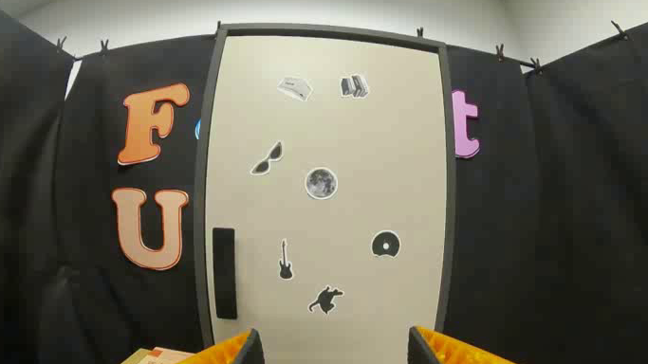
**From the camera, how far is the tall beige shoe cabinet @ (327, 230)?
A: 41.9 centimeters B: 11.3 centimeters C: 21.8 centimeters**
A

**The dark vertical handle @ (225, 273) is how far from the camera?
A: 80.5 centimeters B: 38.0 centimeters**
B

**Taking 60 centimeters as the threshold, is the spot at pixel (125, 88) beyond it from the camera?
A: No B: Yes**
B

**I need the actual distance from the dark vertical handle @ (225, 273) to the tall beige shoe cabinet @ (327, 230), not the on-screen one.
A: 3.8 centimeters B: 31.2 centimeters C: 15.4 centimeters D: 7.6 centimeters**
C

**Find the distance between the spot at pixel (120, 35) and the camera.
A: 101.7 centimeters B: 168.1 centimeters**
A

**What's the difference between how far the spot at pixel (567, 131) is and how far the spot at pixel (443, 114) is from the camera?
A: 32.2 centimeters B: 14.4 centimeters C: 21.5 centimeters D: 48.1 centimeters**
D

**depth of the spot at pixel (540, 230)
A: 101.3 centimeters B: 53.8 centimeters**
A

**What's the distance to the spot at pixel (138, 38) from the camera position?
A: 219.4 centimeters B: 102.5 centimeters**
B

